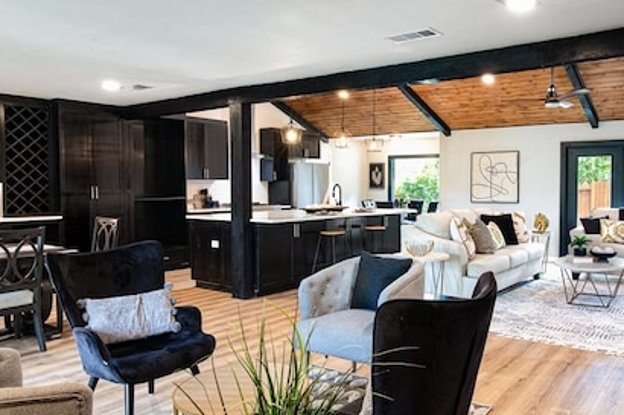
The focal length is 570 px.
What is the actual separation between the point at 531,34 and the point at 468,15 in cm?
72

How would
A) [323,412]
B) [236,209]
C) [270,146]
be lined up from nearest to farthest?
[323,412]
[236,209]
[270,146]

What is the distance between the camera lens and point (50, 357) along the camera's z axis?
4.46 m

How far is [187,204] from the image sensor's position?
951cm

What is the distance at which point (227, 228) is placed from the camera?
7124 millimetres

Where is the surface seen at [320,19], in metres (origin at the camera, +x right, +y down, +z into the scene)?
(0.07, -1.29, 3.97)

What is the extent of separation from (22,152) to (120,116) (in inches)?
55.0

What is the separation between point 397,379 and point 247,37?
340 centimetres

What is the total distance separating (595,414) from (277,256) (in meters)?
4.50

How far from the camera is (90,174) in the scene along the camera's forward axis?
26.7 feet

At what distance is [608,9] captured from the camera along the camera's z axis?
3.64 meters

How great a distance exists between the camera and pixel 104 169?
8.29 metres

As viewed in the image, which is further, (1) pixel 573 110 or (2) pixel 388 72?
(1) pixel 573 110

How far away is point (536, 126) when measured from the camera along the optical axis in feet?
32.0

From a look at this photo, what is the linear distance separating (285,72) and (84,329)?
3.53 m

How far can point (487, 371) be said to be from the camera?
3927mm

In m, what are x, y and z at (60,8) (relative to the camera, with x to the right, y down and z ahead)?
(-1.59, -1.26, 3.82)

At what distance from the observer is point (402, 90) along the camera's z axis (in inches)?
348

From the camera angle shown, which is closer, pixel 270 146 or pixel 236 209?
pixel 236 209

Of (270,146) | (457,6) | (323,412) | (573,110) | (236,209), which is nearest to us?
(323,412)

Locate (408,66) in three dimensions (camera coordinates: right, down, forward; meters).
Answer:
(0.91, -1.31, 5.30)

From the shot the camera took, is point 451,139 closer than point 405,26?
No

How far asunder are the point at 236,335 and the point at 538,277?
187 inches
